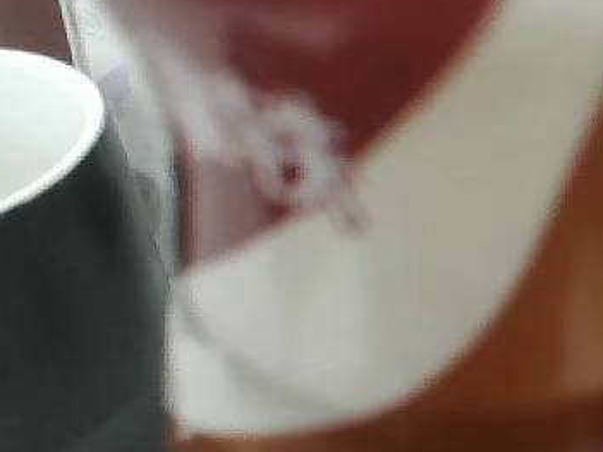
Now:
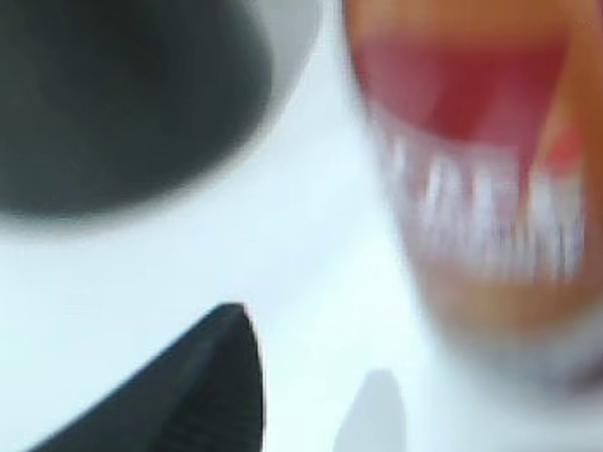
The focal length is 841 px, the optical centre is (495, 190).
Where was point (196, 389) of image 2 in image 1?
on the gripper
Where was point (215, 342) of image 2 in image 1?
on the gripper
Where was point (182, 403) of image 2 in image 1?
on the gripper
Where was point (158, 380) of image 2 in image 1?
on the gripper
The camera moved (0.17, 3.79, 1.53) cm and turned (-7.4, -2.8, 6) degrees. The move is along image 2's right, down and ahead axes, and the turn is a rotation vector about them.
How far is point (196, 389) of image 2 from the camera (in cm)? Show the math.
In image 1: it moves with the camera, so can't triangulate
Estimated depth ≈ 9.6 cm
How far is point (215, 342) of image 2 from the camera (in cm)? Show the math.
In image 1: it moves with the camera, so can't triangulate
Estimated depth ≈ 10.4 cm
